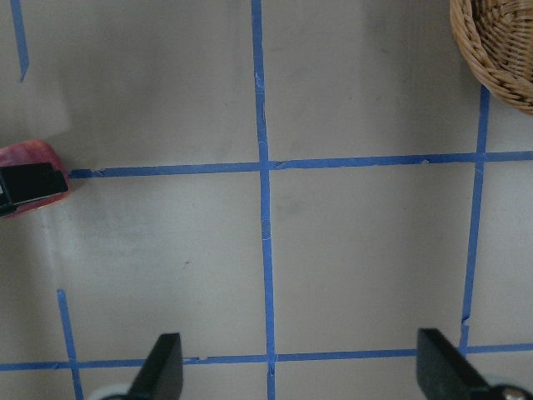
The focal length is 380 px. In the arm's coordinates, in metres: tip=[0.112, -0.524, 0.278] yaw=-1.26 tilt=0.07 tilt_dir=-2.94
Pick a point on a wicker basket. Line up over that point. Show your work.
Wicker basket: at (493, 29)
Where the gripper would land: (281, 211)
Gap right in the image ≈ 0.213 m
Gap up in the image ≈ 0.186 m
Image right, in the arm's axes = (cos(yaw), sin(yaw)) = (cos(-1.26), sin(-1.26)) = (0.306, -0.952)
Image up, in the arm's axes = (-sin(yaw), cos(yaw)) = (0.952, 0.306)
Move = gap right × image right + gap up × image up = 0.213 × (0.306, -0.952) + 0.186 × (0.952, 0.306) = (0.242, -0.146) m
Target = tip + move = (0.112, -0.524) + (0.242, -0.146) = (0.354, -0.670) m
Distance to move = √(0.242² + (-0.146)²) = 0.283 m
Lined up before the move (within 0.02 m)? 0.283 ≥ 0.02, so no
